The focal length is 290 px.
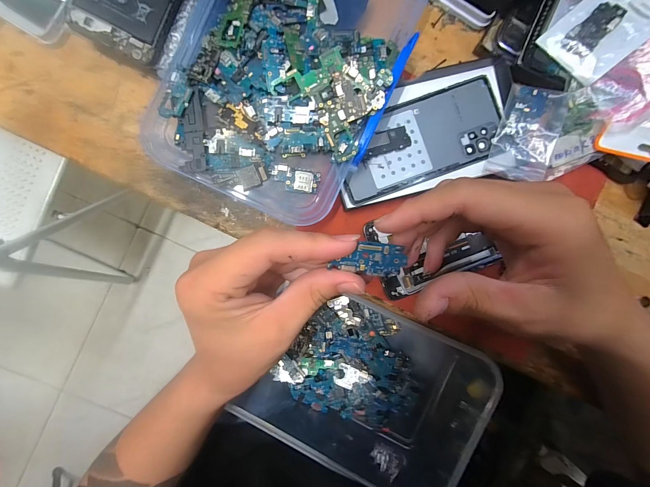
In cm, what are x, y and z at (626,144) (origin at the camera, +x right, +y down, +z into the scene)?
(25.8, -8.5, 24.7)

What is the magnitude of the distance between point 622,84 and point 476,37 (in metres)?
0.12

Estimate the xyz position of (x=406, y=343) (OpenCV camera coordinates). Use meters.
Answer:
(0.104, 0.128, 0.370)

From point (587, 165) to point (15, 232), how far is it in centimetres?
88.2

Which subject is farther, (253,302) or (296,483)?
(296,483)

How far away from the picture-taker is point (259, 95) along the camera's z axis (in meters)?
0.24

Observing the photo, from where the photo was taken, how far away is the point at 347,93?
0.23 m

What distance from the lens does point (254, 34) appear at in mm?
233

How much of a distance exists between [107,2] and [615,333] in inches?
16.08

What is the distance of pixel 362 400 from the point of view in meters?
0.34

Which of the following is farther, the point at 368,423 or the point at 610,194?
the point at 368,423

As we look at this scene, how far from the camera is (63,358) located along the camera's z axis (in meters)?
0.95

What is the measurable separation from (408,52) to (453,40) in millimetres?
78

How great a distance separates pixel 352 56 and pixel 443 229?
15.7 centimetres

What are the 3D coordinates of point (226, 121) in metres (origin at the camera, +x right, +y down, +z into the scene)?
(-0.080, -0.100, 0.236)

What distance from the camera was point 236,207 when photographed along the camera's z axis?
10.57 inches

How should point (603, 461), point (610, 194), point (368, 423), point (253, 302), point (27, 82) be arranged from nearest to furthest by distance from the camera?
point (253, 302) → point (27, 82) → point (610, 194) → point (368, 423) → point (603, 461)

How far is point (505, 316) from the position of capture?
146mm

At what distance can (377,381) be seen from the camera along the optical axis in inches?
13.11

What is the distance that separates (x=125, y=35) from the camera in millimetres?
233

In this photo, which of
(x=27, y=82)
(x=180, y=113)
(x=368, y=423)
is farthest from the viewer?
(x=368, y=423)

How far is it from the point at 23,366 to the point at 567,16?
153.2 centimetres

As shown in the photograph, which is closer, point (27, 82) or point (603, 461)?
point (27, 82)
